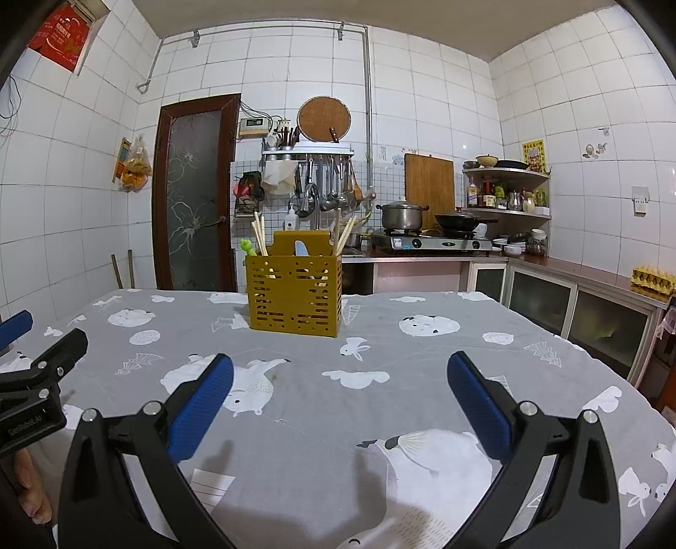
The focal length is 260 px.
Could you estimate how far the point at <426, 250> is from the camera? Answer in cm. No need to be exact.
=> approximately 136 cm
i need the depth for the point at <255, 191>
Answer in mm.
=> approximately 1492 mm
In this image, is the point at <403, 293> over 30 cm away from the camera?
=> yes
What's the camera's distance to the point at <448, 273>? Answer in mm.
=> approximately 1381 mm
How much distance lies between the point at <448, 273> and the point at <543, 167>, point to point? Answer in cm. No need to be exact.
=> approximately 131 cm
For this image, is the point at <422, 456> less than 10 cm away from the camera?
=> no
